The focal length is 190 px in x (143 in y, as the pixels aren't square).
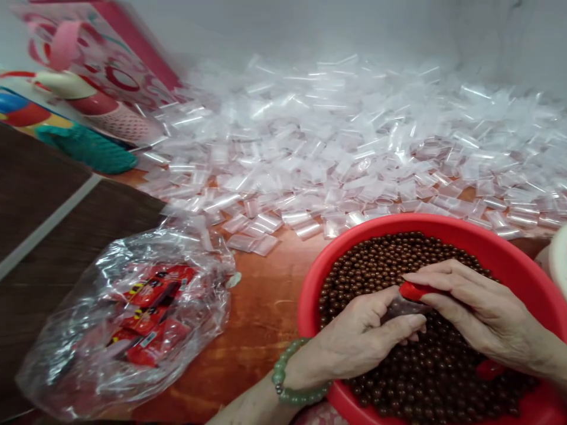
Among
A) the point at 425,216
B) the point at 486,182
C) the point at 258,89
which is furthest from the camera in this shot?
the point at 258,89

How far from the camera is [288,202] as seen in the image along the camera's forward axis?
1.421 ft

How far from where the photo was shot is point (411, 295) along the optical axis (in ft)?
0.47

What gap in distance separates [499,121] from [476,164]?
0.478 feet

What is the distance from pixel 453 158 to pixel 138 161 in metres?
0.83

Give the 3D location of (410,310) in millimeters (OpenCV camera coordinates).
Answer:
(119, 129, 155)

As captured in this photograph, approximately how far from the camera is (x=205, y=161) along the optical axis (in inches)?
23.67

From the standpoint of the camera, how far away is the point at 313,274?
0.26 meters

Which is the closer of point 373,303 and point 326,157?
point 373,303

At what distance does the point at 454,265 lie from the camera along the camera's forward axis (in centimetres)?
12.8

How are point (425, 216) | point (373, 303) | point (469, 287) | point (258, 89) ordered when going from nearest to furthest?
point (469, 287) → point (373, 303) → point (425, 216) → point (258, 89)

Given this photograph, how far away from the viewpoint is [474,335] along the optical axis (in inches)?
4.05

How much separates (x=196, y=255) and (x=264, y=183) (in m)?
0.22

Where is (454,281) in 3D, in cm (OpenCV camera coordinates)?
(13.0, 7.3, 11.3)

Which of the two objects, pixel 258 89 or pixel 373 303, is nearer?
pixel 373 303

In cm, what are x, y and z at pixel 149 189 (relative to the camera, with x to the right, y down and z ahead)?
(-29.3, -7.0, 58.9)

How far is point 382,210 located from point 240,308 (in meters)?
0.37

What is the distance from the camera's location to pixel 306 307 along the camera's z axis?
0.24 metres

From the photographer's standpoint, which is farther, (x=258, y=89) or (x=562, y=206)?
(x=258, y=89)

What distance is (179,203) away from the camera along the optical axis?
0.54 m

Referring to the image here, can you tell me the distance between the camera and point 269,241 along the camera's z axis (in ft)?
1.39

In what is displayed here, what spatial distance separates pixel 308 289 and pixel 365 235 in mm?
128

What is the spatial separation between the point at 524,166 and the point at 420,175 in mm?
261
